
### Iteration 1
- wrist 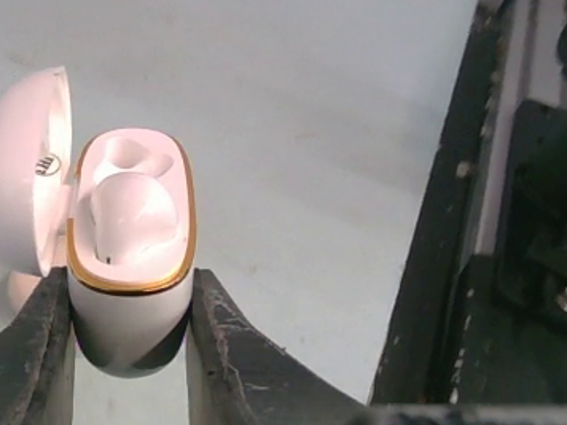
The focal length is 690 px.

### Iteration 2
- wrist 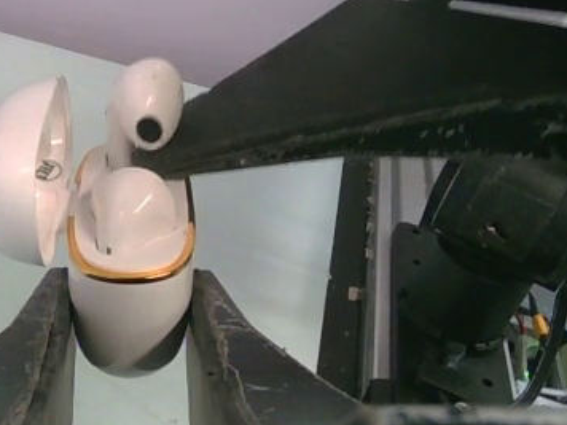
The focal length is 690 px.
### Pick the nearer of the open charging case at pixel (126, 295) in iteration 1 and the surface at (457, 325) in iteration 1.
the open charging case at pixel (126, 295) in iteration 1

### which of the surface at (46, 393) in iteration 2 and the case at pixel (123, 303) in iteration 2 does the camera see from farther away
the case at pixel (123, 303) in iteration 2

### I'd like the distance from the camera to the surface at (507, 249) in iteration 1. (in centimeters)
about 39.8 cm

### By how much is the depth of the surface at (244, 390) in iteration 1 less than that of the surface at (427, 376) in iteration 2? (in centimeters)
34.2 cm

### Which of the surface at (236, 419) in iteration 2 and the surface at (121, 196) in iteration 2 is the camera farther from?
the surface at (121, 196) in iteration 2

